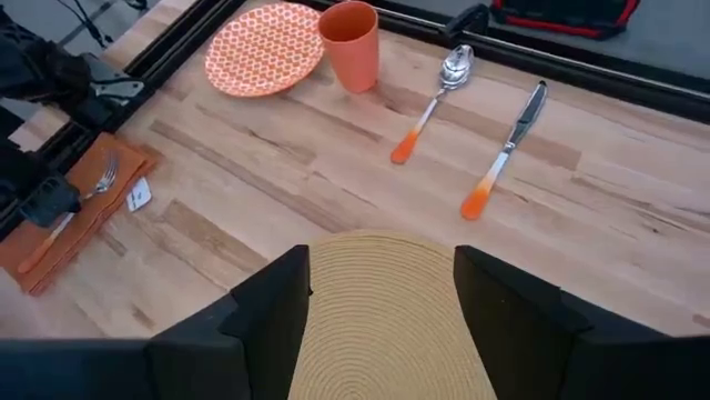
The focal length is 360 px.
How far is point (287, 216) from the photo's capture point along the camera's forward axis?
18.38 inches

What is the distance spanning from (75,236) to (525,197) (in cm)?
59.5

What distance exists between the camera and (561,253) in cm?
38.8

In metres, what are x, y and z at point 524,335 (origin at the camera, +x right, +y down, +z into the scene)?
(0.035, 0.027, 0.073)

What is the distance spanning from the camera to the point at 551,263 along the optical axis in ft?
1.262

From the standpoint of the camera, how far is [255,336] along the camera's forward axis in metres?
0.061

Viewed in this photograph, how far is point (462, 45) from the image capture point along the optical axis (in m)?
0.505

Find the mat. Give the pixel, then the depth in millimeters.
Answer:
(388, 323), 385 millimeters

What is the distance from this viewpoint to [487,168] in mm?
448

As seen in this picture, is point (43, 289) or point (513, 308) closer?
point (513, 308)

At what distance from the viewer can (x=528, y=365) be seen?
7.2 centimetres

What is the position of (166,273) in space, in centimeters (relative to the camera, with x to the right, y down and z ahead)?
(-23.7, 9.2, 46.0)

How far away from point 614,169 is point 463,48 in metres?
0.246

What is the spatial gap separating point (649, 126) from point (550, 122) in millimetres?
110

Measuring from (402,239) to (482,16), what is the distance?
36.4cm

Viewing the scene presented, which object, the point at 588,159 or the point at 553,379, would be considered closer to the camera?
the point at 553,379

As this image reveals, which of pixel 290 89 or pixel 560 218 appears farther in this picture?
pixel 290 89

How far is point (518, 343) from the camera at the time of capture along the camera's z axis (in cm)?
7.5

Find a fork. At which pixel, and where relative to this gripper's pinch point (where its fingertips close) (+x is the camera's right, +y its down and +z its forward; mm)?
(101, 183), offset (-381, -45, 421)
